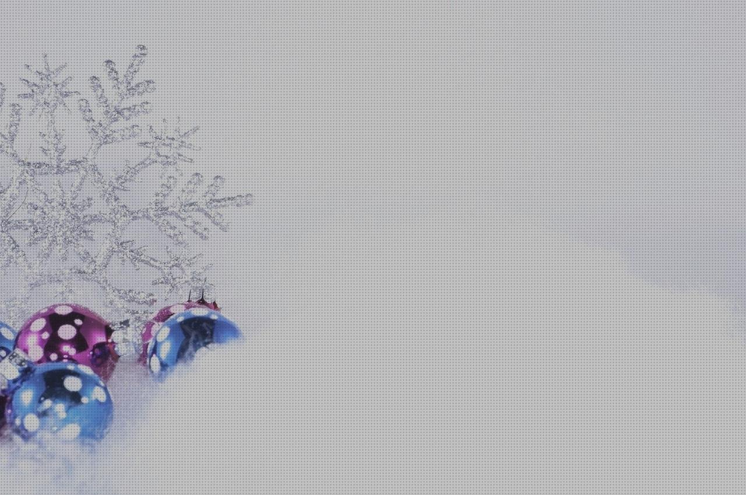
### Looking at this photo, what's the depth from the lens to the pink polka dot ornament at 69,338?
498 millimetres

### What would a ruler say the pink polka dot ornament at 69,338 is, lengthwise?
39 millimetres

